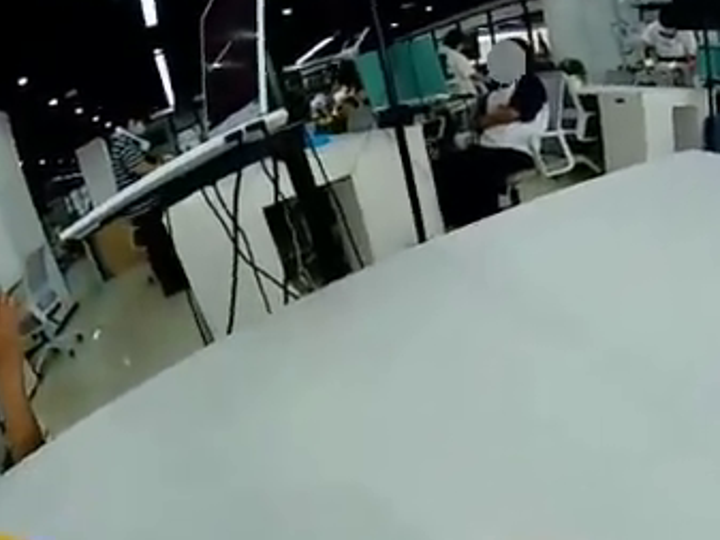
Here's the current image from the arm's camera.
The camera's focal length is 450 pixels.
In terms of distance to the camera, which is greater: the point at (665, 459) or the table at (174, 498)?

table at (174, 498)

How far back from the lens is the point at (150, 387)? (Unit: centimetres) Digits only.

36.2

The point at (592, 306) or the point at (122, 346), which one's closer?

point at (592, 306)

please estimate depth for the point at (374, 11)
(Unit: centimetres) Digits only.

140.8

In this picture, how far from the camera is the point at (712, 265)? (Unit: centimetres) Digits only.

28.7

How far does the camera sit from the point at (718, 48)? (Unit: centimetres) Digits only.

229.9

